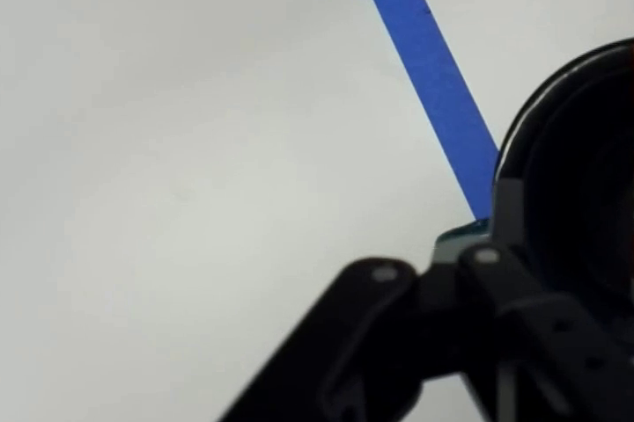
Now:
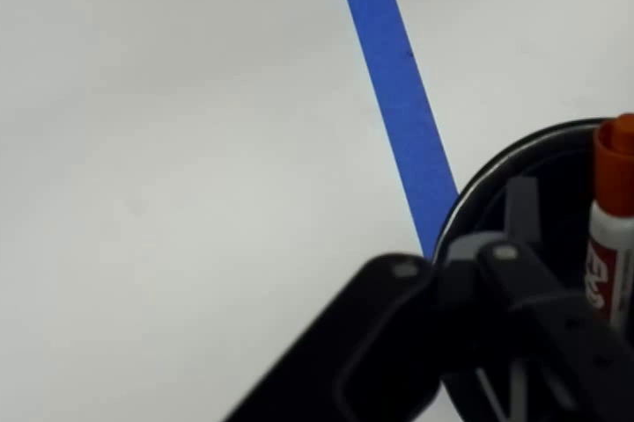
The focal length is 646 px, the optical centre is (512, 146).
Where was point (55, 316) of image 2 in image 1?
[121, 309]
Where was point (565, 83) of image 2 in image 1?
[584, 19]
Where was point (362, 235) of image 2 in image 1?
[405, 192]
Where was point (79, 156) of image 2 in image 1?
[118, 153]
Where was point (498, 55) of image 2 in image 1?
[514, 1]
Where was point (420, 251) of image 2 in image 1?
[463, 199]
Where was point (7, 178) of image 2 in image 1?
[51, 185]
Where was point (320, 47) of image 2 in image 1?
[338, 17]
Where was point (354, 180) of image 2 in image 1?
[390, 141]
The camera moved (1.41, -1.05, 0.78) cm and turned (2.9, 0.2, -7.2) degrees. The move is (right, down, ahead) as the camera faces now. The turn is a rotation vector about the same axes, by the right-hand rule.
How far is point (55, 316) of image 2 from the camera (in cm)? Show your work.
In image 1: (121, 309)
Lens distortion: small
With the camera's turn undone = (121, 309) rotated by (-2.9, -0.2, 7.2) degrees = (93, 293)
Parallax in x = 93 − 55 = 38 px
Pixels from centre = 93 − 512 = -419 px
Depth = (focal length × move right − pixels from centre × move ahead) / parallax = (646 × 1.41 − (-419) × 0.78) / 38 = (910.86 − (-326.82)) / 38 = 1237.68 / 38 = 32.6 cm
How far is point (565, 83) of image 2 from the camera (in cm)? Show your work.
In image 1: (584, 19)
Lens distortion: small
With the camera's turn undone = (584, 19) rotated by (-2.9, -0.2, 7.2) degrees = (594, 62)
Parallax in x = 594 − 565 = 29 px
Pixels from centre = 594 − 512 = 82 px
Depth = (focal length × move right − pixels from centre × move ahead) / parallax = (646 × 1.41 − 82 × 0.78) / 29 = (910.86 − 63.96) / 29 = 846.9 / 29 = 29.2 cm
